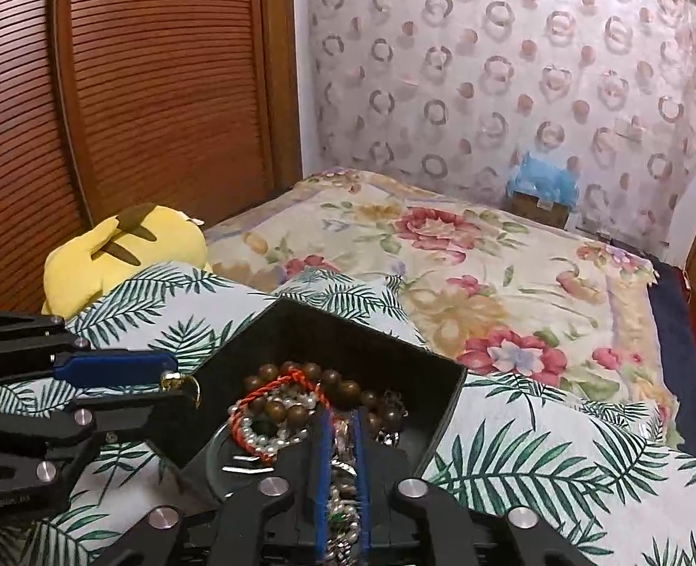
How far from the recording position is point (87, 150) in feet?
2.15

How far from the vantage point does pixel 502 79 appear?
1.52 meters

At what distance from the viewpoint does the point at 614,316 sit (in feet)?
2.39

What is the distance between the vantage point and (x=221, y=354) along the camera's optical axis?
19.3 centimetres

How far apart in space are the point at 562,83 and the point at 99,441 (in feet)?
6.74

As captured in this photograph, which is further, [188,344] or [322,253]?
[322,253]

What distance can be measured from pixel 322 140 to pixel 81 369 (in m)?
2.31

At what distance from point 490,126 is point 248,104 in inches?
49.84

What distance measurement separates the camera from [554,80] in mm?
1379

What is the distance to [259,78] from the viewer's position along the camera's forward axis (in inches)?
43.24

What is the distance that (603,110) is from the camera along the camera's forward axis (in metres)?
1.30

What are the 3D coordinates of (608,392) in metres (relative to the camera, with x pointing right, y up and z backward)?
(0.501, -0.189, -0.520)

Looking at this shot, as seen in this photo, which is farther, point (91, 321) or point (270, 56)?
point (270, 56)

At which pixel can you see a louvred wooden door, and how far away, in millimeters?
(85,86), 581 millimeters

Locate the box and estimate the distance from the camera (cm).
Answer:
[344,334], 21.2 cm

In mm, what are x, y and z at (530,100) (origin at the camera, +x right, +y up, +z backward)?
(942, 987, -1504)

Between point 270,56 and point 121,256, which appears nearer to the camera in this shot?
point 121,256

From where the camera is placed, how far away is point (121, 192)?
78.7cm

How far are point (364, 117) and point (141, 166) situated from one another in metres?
1.50

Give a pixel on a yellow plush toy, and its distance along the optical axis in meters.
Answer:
[126, 253], 0.593 meters
